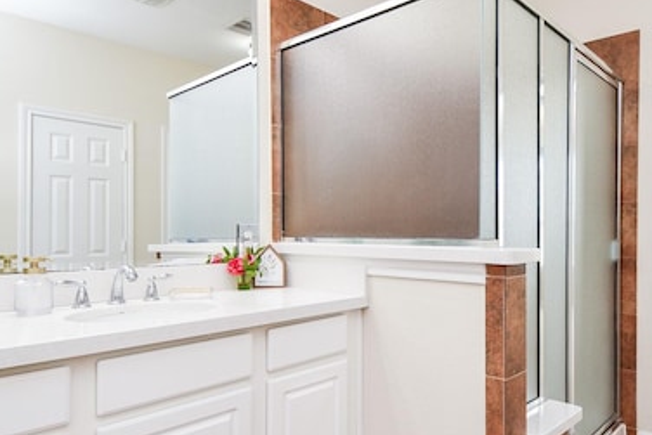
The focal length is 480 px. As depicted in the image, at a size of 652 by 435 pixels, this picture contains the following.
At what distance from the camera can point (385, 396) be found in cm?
163

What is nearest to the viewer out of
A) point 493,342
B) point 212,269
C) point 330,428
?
point 493,342

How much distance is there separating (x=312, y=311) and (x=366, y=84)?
2.81ft

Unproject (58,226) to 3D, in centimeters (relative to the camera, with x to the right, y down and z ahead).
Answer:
(-83, 3, 170)

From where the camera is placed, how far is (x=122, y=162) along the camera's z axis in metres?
1.85

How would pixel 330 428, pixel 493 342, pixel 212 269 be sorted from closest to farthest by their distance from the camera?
pixel 493 342 < pixel 330 428 < pixel 212 269

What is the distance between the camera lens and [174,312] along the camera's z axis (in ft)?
5.14

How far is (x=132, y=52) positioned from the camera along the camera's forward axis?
6.11 ft

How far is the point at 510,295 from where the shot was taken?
130 centimetres

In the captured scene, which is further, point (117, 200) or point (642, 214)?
point (642, 214)

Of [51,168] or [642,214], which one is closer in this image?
[51,168]

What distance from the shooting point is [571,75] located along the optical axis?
1893mm

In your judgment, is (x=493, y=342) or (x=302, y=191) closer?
(x=493, y=342)

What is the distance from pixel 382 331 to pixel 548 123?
1.00 metres

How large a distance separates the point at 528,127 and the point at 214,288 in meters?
1.36

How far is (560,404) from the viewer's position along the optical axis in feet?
5.32

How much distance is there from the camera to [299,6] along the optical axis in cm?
228

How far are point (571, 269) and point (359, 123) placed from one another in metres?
1.07

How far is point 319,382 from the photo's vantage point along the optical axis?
5.26 feet

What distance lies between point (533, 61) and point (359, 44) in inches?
25.3

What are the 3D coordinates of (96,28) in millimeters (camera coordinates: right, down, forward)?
(-755, -639, 1795)

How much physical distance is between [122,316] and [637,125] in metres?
2.44

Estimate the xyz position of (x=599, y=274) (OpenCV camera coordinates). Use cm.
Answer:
(132, 28, 214)
